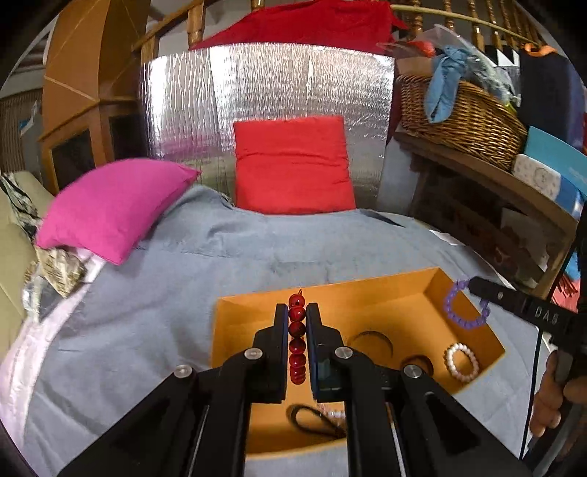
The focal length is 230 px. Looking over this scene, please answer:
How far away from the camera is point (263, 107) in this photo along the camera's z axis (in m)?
0.712

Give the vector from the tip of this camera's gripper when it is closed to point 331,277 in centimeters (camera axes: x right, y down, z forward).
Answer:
(7.0, 1.3, 27.6)

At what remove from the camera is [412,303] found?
0.347 m

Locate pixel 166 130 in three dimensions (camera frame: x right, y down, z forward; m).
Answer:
(-0.504, -0.480, 0.691)

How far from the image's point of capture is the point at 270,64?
0.607 metres

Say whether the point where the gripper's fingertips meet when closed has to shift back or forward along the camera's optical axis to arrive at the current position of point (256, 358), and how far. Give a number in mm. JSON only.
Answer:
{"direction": "back", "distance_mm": 57}

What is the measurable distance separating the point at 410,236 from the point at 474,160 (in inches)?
11.94

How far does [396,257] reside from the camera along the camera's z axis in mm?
464

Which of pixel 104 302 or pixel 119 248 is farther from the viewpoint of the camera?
pixel 104 302

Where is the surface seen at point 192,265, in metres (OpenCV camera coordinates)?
(-0.201, 0.027, 0.418)

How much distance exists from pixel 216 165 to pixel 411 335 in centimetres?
86.8

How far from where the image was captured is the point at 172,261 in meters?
0.416

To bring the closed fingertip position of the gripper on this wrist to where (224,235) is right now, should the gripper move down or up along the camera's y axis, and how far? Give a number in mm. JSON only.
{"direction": "up", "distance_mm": 71}

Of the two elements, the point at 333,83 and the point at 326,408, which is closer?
the point at 326,408

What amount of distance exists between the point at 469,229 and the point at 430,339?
2.432 feet

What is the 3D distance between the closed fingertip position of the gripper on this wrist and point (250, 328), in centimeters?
20.4

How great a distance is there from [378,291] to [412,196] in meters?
0.891

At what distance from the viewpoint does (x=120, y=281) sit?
1.202ft

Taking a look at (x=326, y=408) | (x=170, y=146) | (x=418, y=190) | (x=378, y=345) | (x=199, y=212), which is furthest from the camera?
(x=418, y=190)

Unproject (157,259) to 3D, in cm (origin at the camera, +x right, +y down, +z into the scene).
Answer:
(-28.6, 1.7, 41.4)

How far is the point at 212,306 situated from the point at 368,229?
1.389 feet

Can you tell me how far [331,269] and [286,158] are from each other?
1.510ft

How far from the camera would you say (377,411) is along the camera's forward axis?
0.150ft

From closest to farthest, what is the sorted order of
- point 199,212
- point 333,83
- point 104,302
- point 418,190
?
point 104,302
point 199,212
point 333,83
point 418,190

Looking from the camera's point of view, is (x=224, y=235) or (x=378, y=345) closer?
(x=378, y=345)

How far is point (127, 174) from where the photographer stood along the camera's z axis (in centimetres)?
40.3

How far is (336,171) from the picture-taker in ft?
2.375
